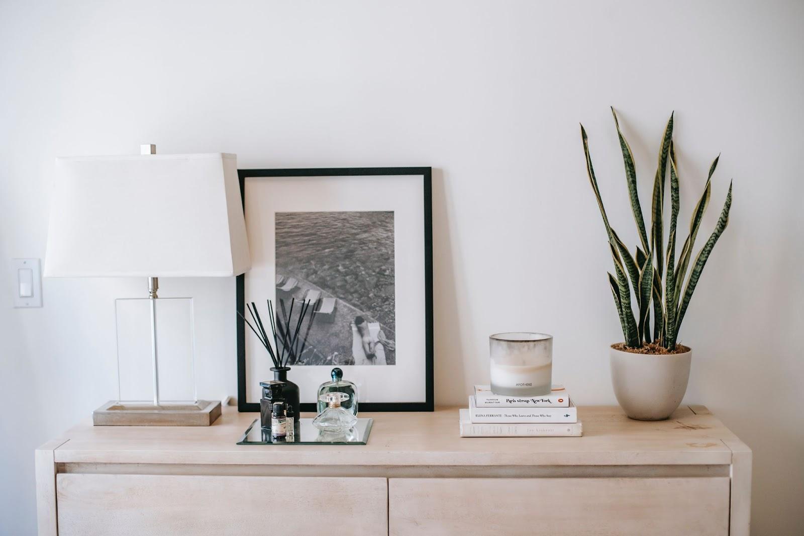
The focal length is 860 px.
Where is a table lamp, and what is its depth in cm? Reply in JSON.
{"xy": [151, 246], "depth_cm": 170.1}
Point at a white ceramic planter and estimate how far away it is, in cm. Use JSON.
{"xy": [649, 382], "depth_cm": 172.0}
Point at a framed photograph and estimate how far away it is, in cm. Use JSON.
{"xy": [343, 281], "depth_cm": 187.8}
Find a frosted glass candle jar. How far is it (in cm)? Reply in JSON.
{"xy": [521, 364], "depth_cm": 170.8}
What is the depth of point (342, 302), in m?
1.88
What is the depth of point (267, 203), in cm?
188.9
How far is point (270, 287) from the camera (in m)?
1.89
